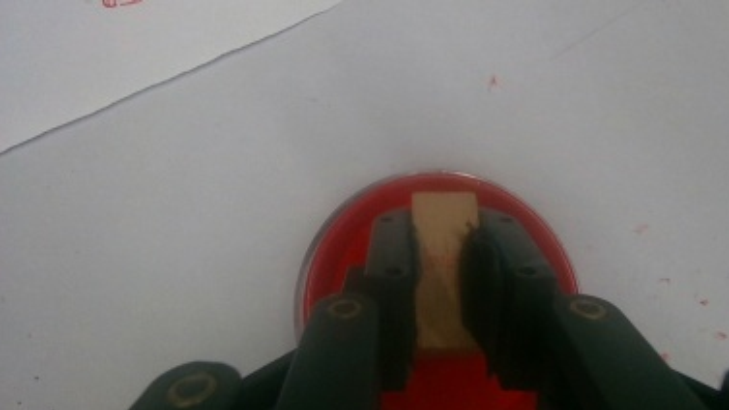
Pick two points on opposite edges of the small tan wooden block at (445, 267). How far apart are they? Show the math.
Actual size ~ 3.6 cm
Opposite edges: (445, 192), (445, 351)
Size in the image = 351 - 192 = 159 px
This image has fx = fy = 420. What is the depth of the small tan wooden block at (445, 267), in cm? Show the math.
Distance from the camera = focal length * actual size / size in the image = 420 * 3.6 / 159 = 9.5 cm
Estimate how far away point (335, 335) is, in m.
0.065
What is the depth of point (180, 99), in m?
0.137
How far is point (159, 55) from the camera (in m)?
0.140
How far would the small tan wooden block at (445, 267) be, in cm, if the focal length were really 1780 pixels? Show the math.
Distance from the camera = focal length * actual size / size in the image = 1780 * 3.6 / 159 = 40.3 cm
